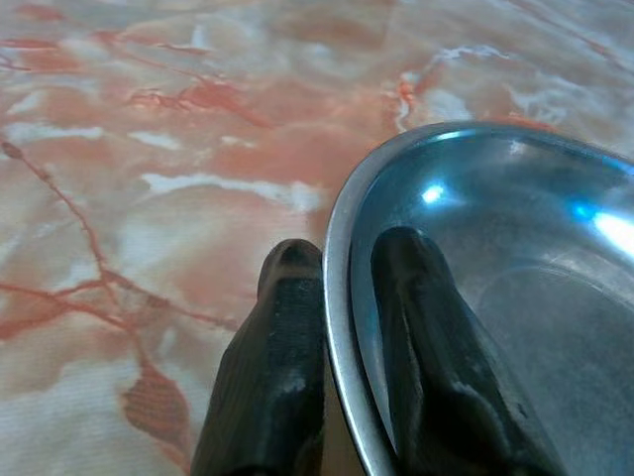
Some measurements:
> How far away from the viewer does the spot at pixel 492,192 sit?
Approximately 17.2 cm
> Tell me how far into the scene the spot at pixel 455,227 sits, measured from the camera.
Approximately 16.5 cm
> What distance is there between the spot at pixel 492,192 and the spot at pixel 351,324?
Approximately 11.4 cm
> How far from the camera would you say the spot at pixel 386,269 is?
Approximately 9.0 cm
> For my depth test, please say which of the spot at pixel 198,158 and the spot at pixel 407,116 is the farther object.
The spot at pixel 407,116
